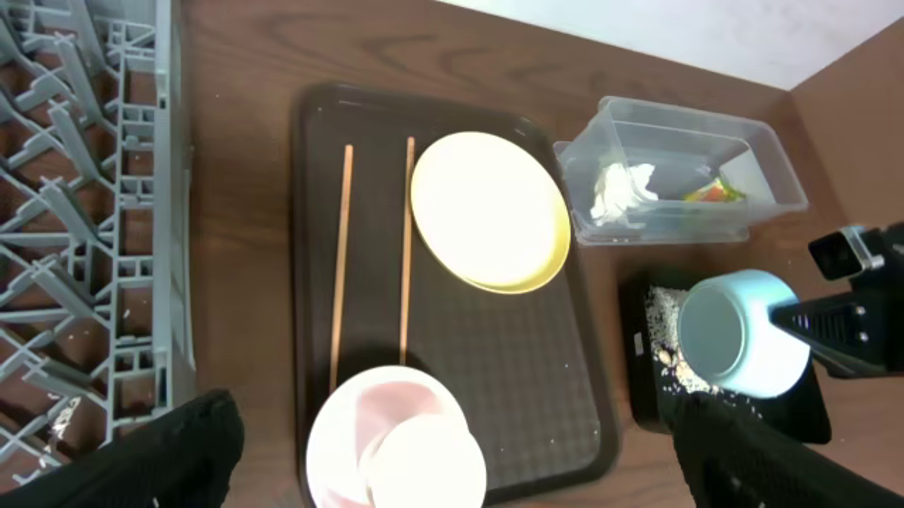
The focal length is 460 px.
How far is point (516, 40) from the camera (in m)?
0.621
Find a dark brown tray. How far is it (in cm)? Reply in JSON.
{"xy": [506, 346], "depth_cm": 44.5}
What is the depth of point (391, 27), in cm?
53.7
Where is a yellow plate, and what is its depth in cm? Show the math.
Pixel: (488, 203)
Edge pixels: (427, 150), (553, 275)
Span in the image = sqrt((553 - 427)^2 + (275 - 150)^2) = 177 px
True span ≈ 18.4 cm
Depth = focal length * true span / span in the image = 460 * 18.4 / 177 = 47.8 cm
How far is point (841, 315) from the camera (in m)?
0.366
